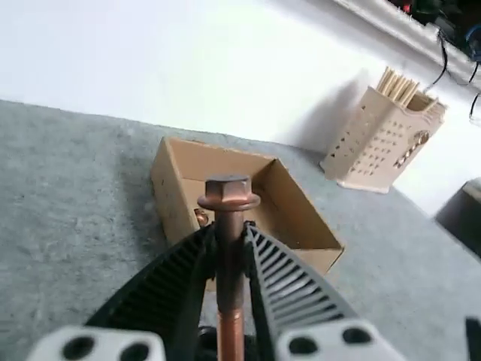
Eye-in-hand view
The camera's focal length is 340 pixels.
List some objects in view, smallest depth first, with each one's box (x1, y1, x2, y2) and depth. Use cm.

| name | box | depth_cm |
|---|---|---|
| brown cardboard box | [151, 138, 343, 275] | 38.4 |
| wooden chopstick | [389, 77, 408, 101] | 52.1 |
| beige plastic utensil holder | [320, 87, 446, 193] | 52.4 |
| wooden chopstick | [401, 83, 419, 107] | 52.5 |
| wooden chopstick | [398, 80, 415, 104] | 52.6 |

